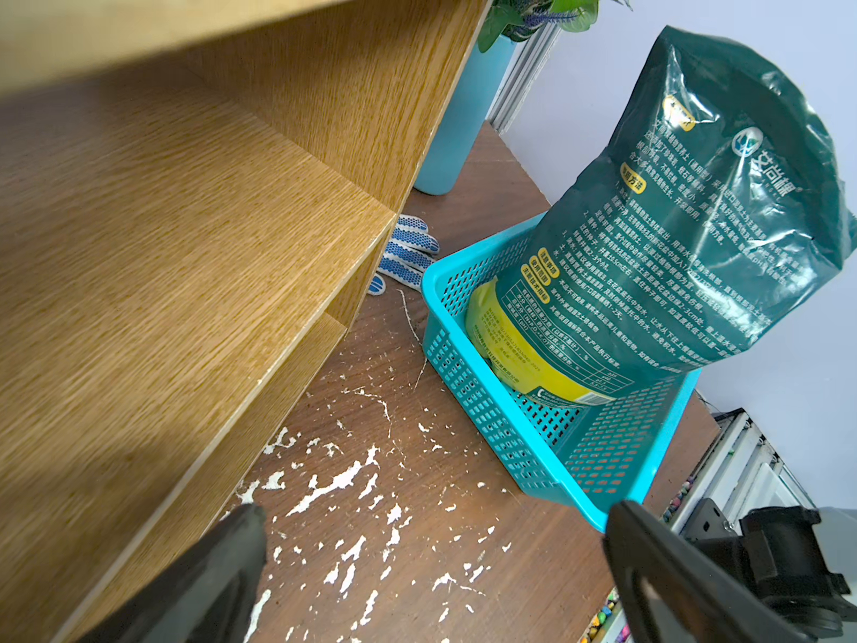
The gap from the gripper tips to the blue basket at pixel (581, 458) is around 35.3 cm.
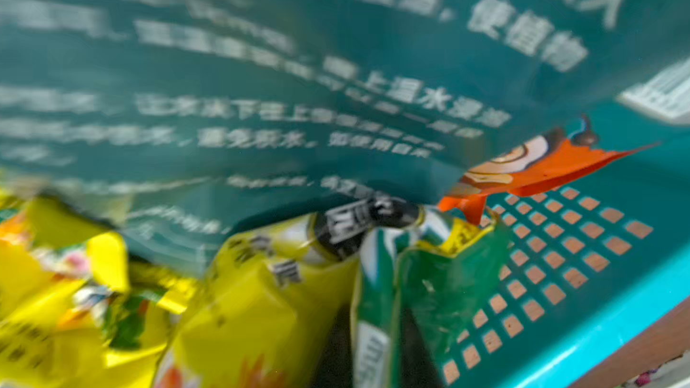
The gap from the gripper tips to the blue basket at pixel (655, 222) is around 12.1 cm.
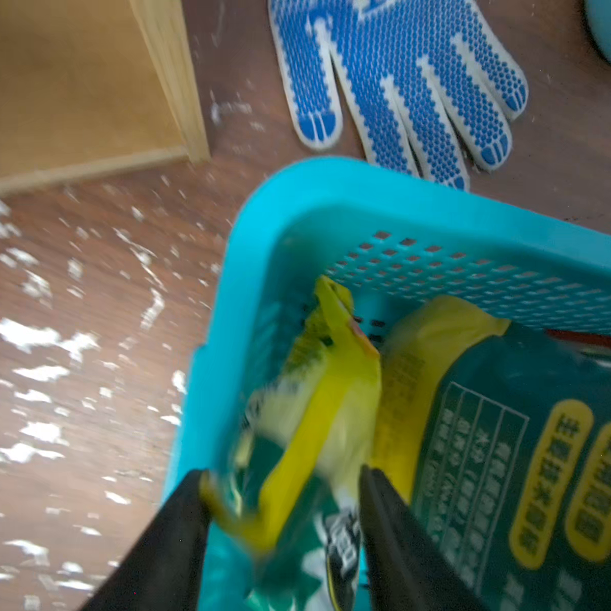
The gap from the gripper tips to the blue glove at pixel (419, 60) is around 23.9 cm.
